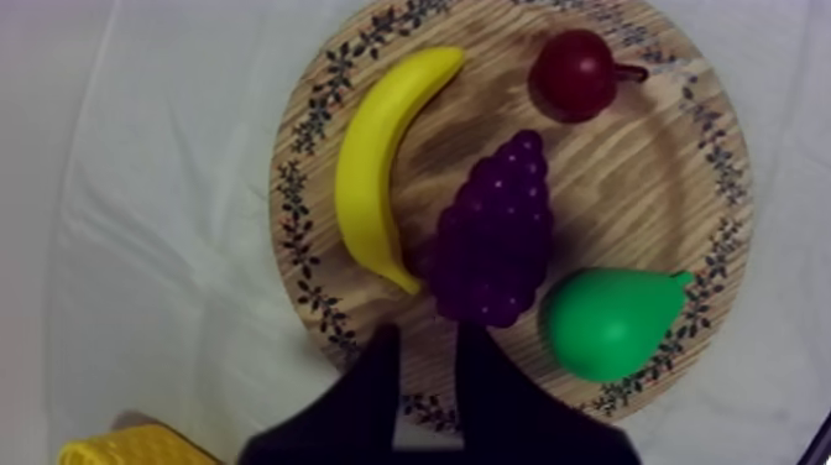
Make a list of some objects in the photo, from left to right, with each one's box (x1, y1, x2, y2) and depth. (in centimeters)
- round wooden plate: [270, 0, 752, 433]; 27.5 cm
- yellow banana: [335, 47, 464, 294]; 27.6 cm
- purple grape bunch: [428, 130, 554, 328]; 25.1 cm
- red cherry: [531, 30, 648, 122]; 23.6 cm
- green pear: [542, 268, 694, 382]; 24.1 cm

